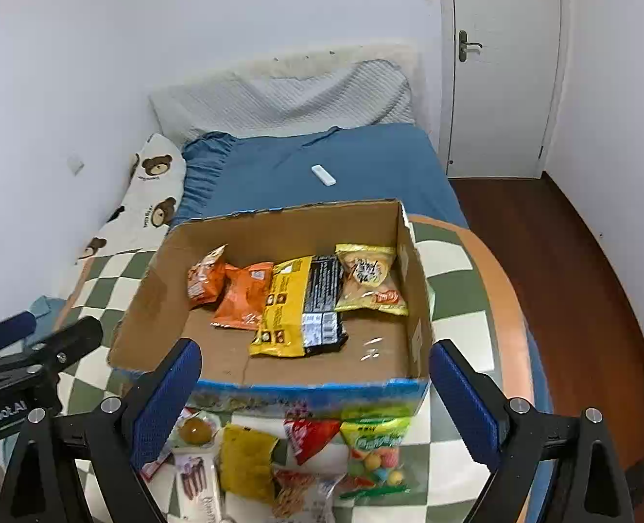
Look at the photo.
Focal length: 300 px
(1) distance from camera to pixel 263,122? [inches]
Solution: about 56.8 inches
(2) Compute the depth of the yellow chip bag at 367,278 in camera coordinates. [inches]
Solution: about 14.4 inches
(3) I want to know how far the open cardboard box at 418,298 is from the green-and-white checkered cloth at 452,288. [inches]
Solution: about 3.9 inches
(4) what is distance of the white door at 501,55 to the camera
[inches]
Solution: about 45.2 inches
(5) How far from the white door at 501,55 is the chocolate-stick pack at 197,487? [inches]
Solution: about 79.9 inches
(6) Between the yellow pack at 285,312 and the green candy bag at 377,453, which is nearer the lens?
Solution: the green candy bag
